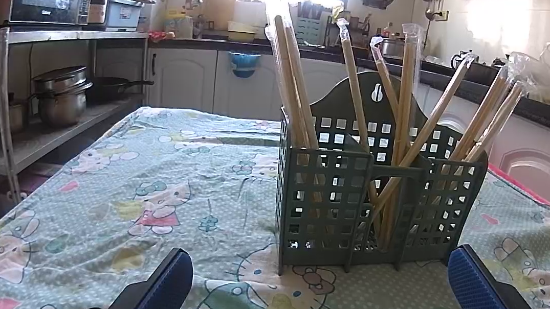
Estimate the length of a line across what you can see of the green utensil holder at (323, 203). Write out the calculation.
Actual size ≈ 17.6 cm
Edge pixels: (376, 72), (385, 262)
Size in the image = √((385 - 376)² + (262 - 72)²) = 190 px
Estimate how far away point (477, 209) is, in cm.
41.2
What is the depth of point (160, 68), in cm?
160.3
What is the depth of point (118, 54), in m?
1.502
